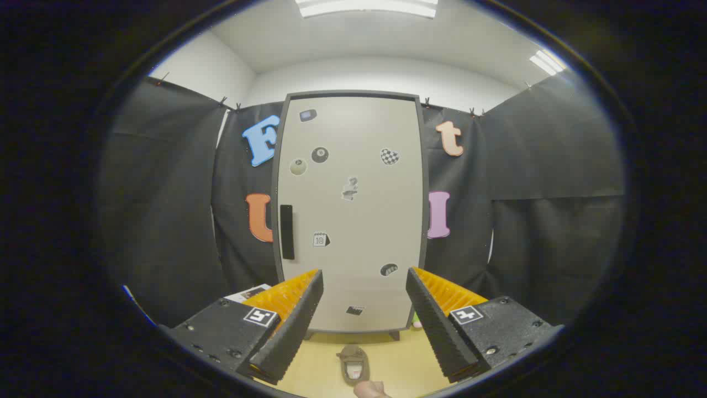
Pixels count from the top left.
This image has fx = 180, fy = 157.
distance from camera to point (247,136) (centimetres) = 85.8
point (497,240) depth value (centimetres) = 79.2
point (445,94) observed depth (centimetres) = 109.0
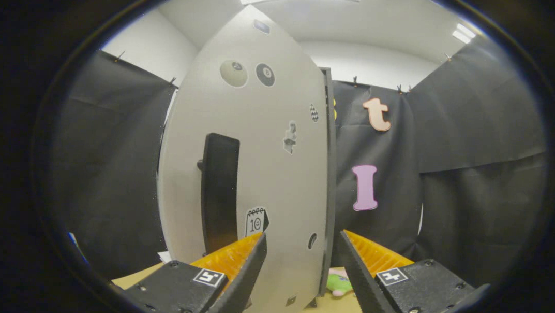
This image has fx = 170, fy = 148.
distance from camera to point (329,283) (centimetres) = 43.1
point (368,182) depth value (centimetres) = 83.7
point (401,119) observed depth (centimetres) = 85.5
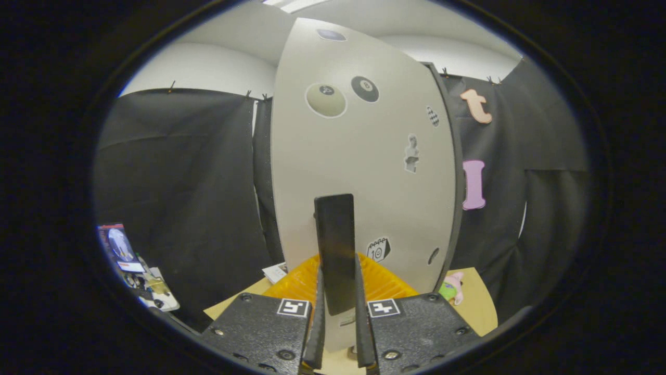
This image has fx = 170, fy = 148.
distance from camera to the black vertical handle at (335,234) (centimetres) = 12.1
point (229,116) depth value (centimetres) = 86.4
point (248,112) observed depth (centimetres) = 98.3
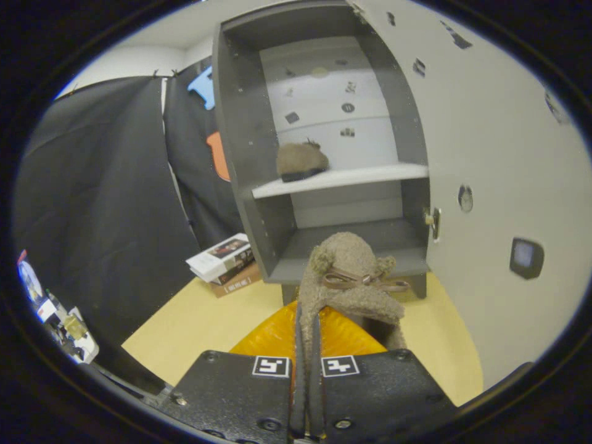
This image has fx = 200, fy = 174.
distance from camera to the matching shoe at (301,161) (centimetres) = 36.3
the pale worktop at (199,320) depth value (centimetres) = 45.4
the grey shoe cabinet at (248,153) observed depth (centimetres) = 37.8
